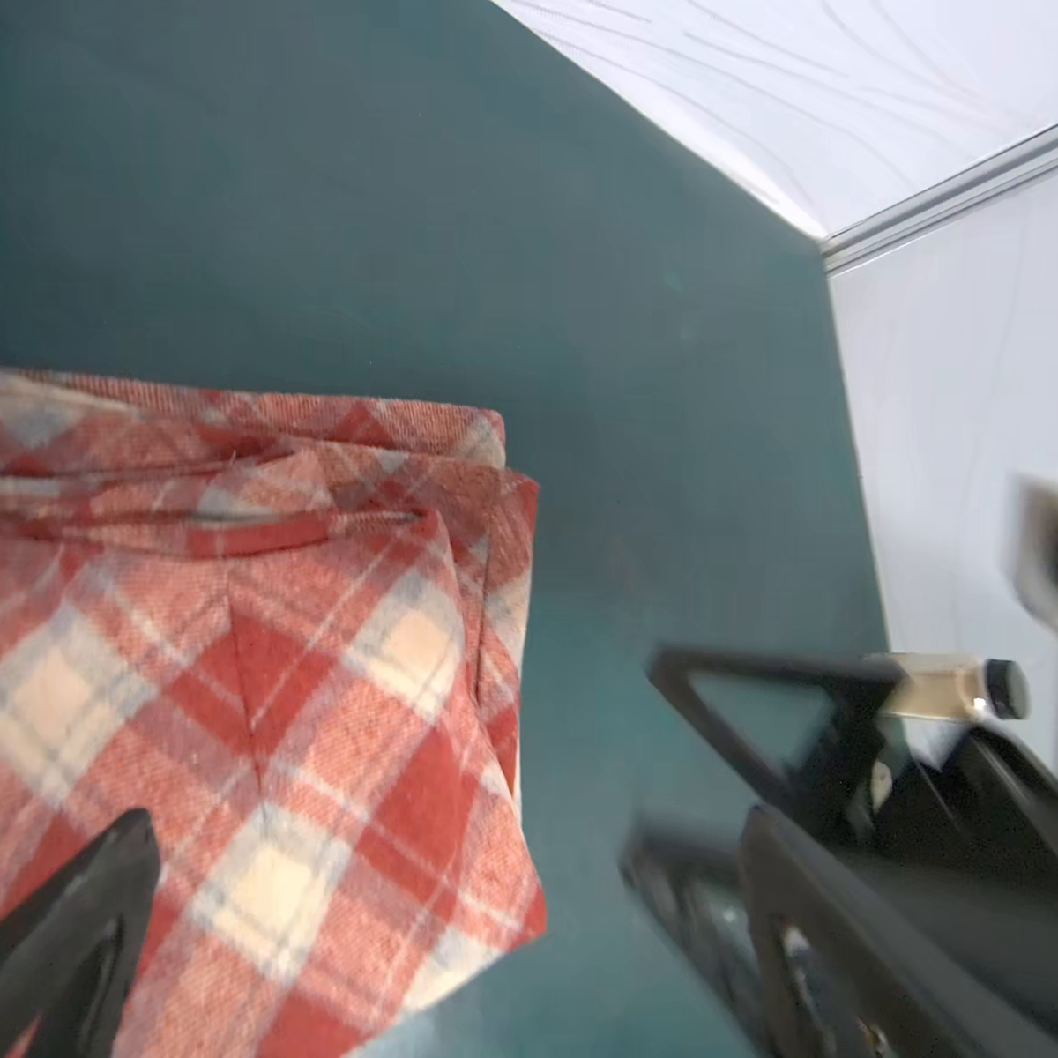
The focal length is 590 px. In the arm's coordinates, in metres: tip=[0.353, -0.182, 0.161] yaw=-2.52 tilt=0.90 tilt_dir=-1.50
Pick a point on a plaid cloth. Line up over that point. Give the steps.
Plaid cloth: at (87, 597)
Spot straight below the gripper: (217, 762)
Offset right in the image ≈ -0.046 m
Offset up in the image ≈ 0.050 m
Image right, in the arm's axes = (cos(yaw), sin(yaw)) = (cos(-2.52), sin(-2.52)) = (-0.813, -0.582)
Image up, in the arm's axes = (-sin(yaw), cos(yaw)) = (0.582, -0.813)
Move = offset right * image right + offset up * image up = -0.046 * (-0.813, -0.582) + 0.050 * (0.582, -0.813) = (0.066, -0.014) m
Goal = tip + move = (0.353, -0.182) + (0.066, -0.014) = (0.419, -0.196) m
Distance to move = sqrt(0.066^2 + (-0.014)^2) = 0.067 m
Lined up to begin with (within 0.02 m)? 0.067 >= 0.02, so no
